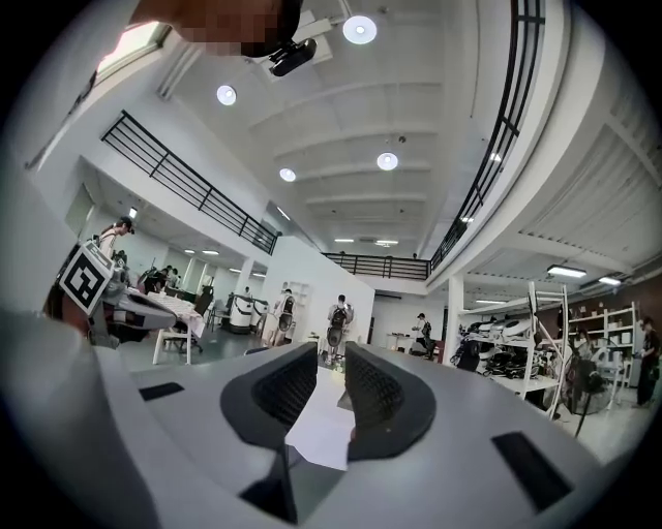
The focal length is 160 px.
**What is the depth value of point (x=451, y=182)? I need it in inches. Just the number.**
134.5

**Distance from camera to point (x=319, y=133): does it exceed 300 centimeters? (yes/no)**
yes

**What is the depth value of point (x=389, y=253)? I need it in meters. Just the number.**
9.575

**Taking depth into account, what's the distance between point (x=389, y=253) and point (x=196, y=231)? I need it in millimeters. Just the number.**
9557

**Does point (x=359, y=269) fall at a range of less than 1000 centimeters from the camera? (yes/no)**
yes

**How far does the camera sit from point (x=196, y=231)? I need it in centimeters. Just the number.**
349.3

